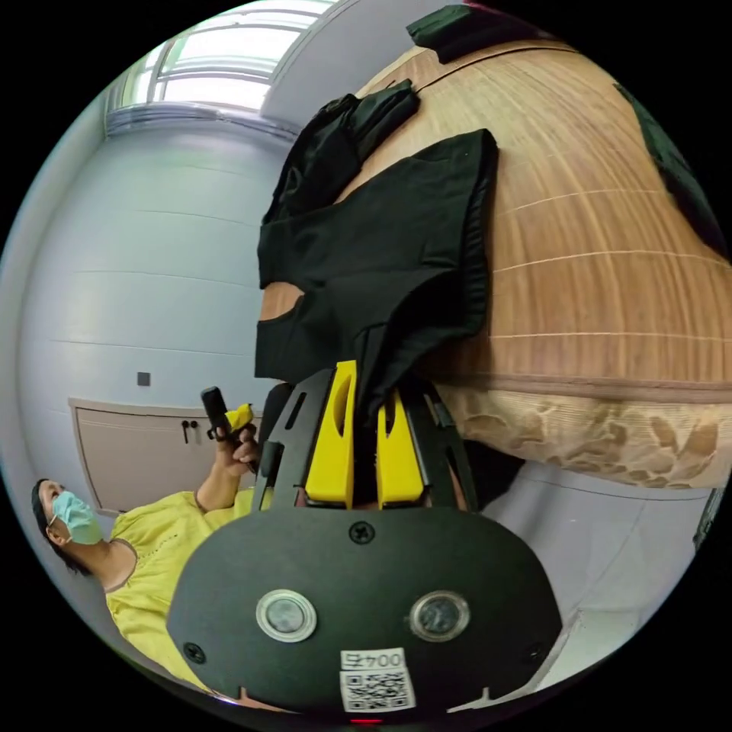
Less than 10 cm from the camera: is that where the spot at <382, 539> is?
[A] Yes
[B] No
[A]
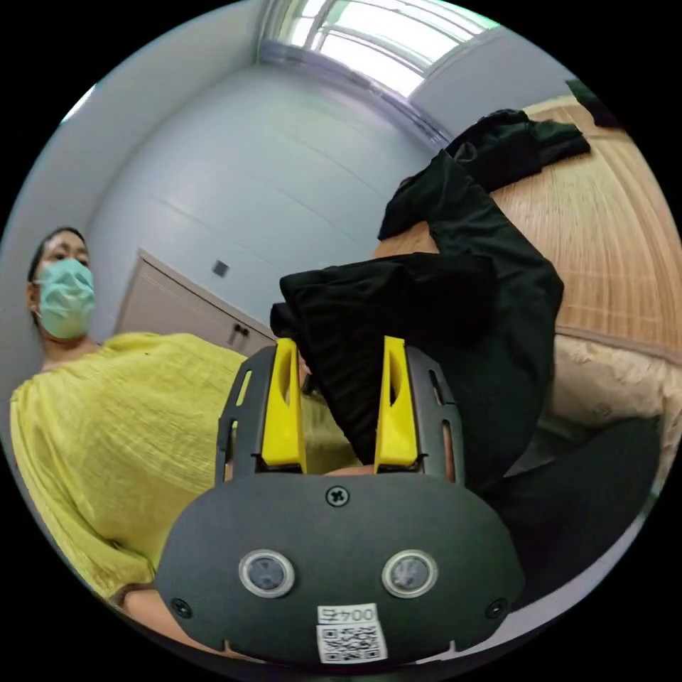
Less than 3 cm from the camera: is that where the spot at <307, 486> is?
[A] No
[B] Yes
[A]
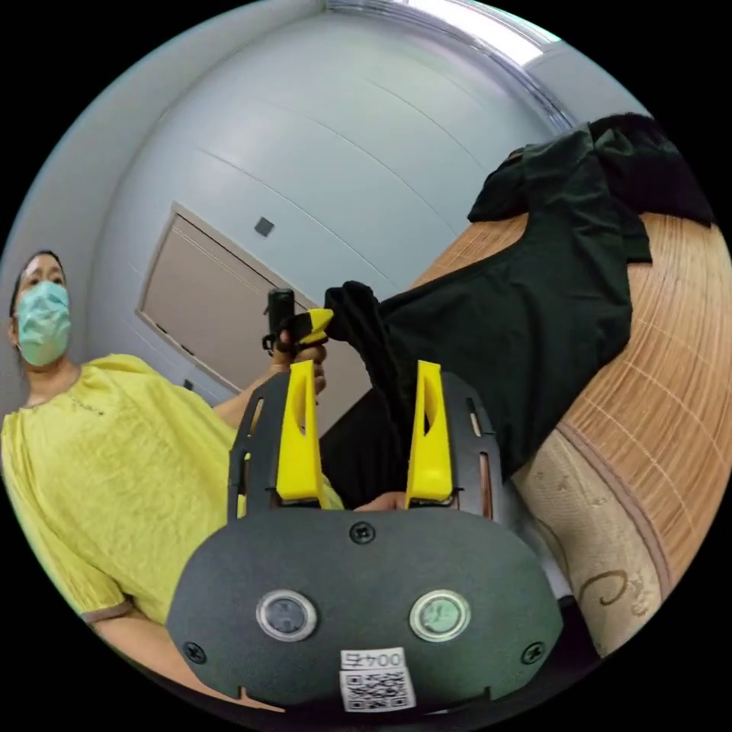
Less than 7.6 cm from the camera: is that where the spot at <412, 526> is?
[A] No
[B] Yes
[B]
